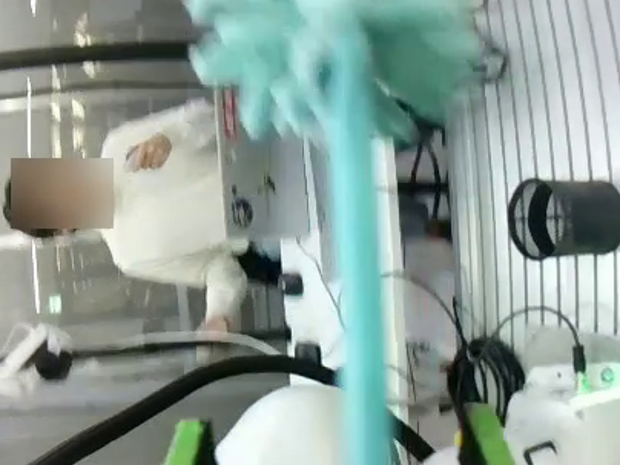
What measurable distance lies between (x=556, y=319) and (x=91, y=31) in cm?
244.2

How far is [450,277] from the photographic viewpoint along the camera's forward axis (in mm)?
840

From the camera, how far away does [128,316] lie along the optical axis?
2.39 metres

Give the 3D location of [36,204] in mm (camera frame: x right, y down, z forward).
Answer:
(-723, -84, 1335)

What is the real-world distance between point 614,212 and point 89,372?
7.841 feet

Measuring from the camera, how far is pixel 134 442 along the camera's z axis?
235.9 cm

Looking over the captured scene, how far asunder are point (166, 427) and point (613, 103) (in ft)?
7.87

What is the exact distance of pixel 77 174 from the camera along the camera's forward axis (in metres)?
1.39

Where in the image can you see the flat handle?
(353,362)

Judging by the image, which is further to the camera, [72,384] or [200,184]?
[72,384]

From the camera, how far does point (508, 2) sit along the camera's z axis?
0.63 m

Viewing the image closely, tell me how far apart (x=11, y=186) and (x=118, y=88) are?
3.967ft

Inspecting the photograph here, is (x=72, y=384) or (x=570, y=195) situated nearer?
(x=570, y=195)

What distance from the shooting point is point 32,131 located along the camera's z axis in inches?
88.15

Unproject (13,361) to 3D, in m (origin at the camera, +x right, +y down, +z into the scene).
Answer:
(-0.639, 0.266, 1.040)

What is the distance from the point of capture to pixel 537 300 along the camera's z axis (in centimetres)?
63.1

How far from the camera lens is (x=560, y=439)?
426 mm

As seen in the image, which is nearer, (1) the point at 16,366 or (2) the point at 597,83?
(2) the point at 597,83
